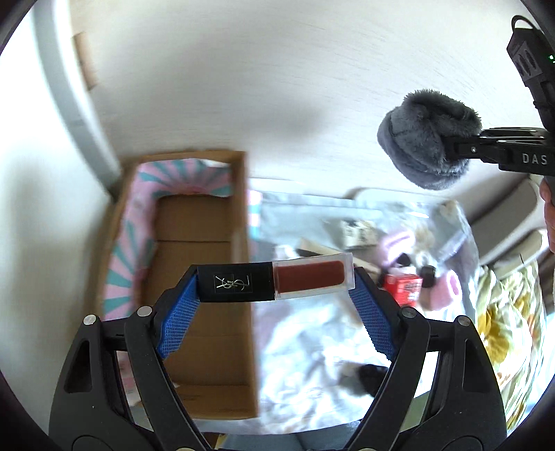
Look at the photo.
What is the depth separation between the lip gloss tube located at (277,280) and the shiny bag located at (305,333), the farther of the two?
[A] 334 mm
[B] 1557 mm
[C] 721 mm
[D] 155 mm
D
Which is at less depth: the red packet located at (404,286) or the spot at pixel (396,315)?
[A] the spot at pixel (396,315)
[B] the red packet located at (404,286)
A
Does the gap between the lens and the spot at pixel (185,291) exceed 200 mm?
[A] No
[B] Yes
A
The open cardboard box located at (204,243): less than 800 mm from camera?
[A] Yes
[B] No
A
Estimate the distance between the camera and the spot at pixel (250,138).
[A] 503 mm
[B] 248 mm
B
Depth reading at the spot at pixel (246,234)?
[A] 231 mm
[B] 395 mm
A
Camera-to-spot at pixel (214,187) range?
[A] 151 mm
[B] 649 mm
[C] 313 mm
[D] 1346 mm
C
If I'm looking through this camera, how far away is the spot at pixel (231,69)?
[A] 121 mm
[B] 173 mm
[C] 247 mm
B
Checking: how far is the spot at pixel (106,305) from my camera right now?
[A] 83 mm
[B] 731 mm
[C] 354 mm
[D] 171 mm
D
